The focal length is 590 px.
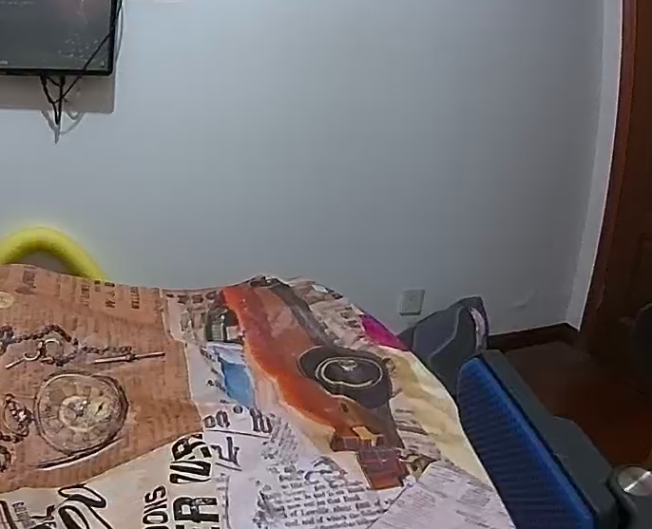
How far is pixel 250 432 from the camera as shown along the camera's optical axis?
669 millimetres

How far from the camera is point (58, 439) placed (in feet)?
2.190

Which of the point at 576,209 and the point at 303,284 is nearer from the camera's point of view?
the point at 303,284

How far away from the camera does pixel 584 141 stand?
2.170 meters

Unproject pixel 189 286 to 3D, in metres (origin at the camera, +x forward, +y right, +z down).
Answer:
(1.695, -0.400, 0.067)

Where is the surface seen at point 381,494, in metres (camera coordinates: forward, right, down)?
(0.558, 0.063, 0.232)

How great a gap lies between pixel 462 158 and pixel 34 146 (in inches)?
53.43

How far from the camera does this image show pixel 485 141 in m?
1.958

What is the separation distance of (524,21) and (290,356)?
1.574m

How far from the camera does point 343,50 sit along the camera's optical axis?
65.13 inches

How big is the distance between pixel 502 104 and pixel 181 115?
3.666 ft

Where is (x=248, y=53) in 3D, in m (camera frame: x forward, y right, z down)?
(1.545, -0.207, -0.587)

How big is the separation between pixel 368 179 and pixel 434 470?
1.309m

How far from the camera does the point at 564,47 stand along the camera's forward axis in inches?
78.45

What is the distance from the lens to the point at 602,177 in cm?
219.5

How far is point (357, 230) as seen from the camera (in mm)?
1860

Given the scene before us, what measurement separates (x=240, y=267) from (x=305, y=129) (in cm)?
45.2

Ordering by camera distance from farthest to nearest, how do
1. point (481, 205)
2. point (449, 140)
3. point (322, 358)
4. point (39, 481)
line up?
point (481, 205)
point (449, 140)
point (322, 358)
point (39, 481)

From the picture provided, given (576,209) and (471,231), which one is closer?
(471,231)

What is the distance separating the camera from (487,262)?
6.993 feet

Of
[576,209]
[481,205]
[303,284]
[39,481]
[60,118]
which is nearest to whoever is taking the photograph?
[39,481]

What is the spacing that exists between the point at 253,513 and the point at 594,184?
2.158m

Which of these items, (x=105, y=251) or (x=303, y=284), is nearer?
(x=303, y=284)
